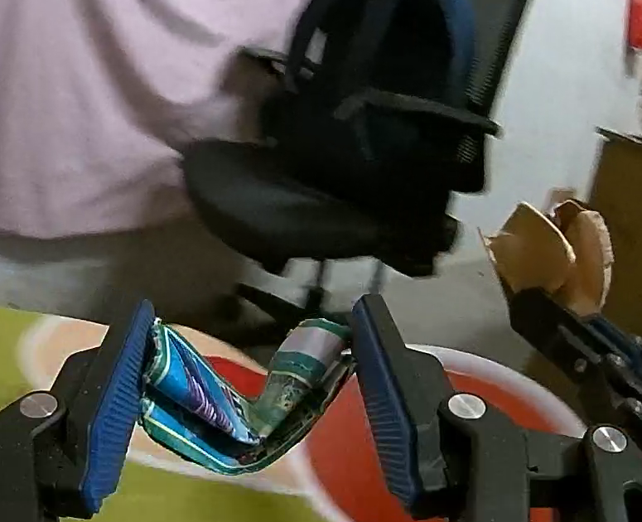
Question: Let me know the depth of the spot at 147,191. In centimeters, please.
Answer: Approximately 105.8 cm

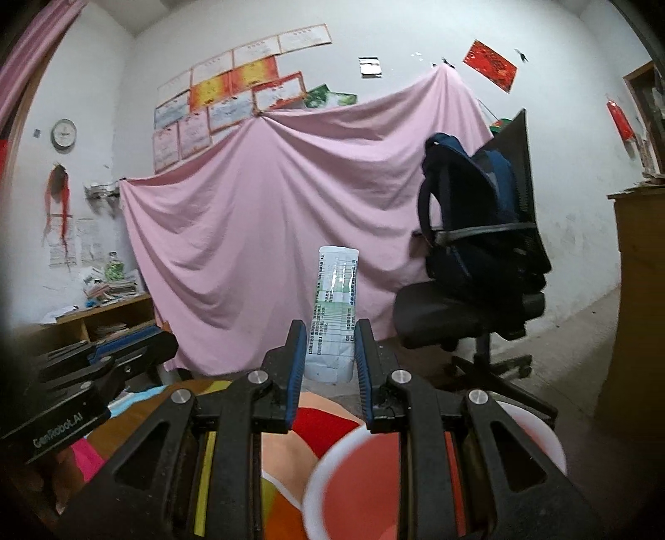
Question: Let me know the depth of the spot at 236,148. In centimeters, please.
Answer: Approximately 106.1 cm

